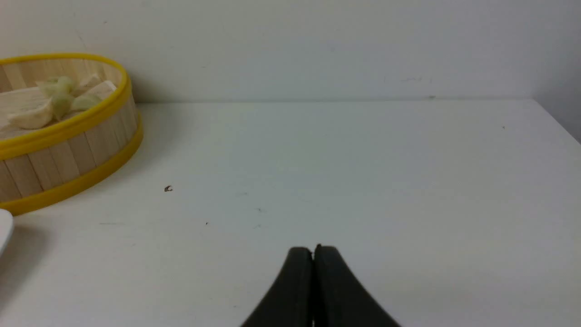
Question: Taking depth into account, what's the distance between the basket near (68, 154) and pixel (497, 274)? Give it in cm. Answer in JSON.
Answer: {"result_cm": 36.5}

Question: How far does the camera sit from the basket near (68, 154)? Give it in cm. Answer in JSON.
Answer: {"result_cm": 36.5}

Question: Can you tell how far pixel (467, 31) is from the camera? Give it in cm. Answer in JSON.
Answer: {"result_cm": 48.8}

Question: What depth does the camera see pixel (497, 274) at? Give it in cm. Answer in JSON.
Answer: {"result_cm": 30.5}

